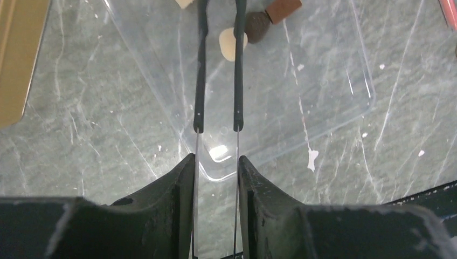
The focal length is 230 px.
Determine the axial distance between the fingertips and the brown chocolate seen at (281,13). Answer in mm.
175 millimetres
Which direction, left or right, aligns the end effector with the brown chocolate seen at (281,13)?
Right
